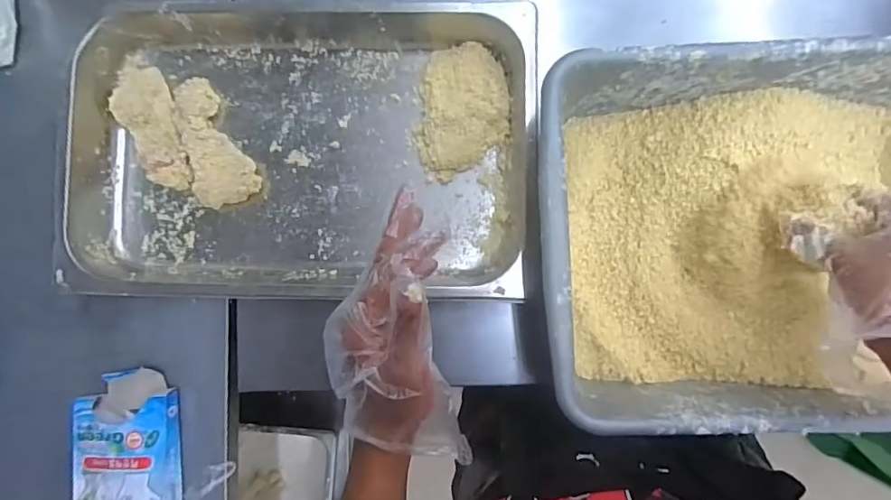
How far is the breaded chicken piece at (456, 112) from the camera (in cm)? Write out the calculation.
Edges: (463, 42), (463, 171)
True span: about 15.1 cm
Apparent span = 171 - 42 = 129 px
Focal length: about 510 px
Distance from the camera = focal length * true span / apparent span = 510 * 15.1 / 129 = 59.7 cm
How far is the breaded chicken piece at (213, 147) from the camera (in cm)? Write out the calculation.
Edges: (179, 84), (239, 203)
True span: about 15.8 cm
Apparent span = sqrt((239 - 179)^2 + (203 - 84)^2) = 133 px
Distance from the camera = focal length * true span / apparent span = 510 * 15.8 / 133 = 60.6 cm
